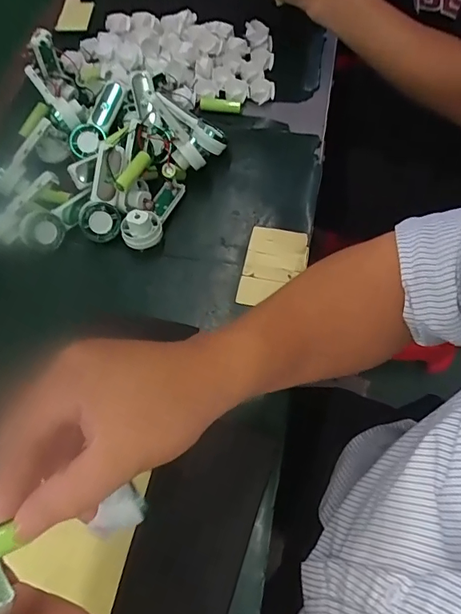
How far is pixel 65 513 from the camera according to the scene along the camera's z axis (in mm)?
215

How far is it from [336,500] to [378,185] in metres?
0.597

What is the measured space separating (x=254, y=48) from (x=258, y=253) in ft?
1.015

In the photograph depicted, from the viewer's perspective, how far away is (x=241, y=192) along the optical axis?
1.630ft

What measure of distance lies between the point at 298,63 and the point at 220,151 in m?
0.210

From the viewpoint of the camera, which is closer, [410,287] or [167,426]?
[167,426]

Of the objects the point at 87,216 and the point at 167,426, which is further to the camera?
the point at 87,216

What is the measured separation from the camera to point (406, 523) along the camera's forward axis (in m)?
0.290

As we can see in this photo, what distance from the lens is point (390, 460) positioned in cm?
37.0

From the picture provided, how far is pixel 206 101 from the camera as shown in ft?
1.814

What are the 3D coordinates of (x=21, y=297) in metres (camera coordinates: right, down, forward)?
(-0.224, -0.010, 0.491)

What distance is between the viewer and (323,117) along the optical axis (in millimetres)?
544

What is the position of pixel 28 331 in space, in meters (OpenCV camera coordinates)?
(-0.219, 0.026, 0.497)

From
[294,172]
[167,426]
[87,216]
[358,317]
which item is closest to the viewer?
[167,426]

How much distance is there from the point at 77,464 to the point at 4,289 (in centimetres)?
33.3

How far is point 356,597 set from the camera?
0.302 metres

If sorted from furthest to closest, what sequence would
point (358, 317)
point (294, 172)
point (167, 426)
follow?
1. point (294, 172)
2. point (358, 317)
3. point (167, 426)

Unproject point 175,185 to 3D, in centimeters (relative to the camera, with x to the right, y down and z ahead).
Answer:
(-5.9, -13.0, 49.0)

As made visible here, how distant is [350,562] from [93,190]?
1.271 ft

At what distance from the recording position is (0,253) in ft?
1.568

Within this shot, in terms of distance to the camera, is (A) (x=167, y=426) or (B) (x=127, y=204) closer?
(A) (x=167, y=426)

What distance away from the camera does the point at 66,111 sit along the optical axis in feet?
1.618

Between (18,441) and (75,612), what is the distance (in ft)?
0.377
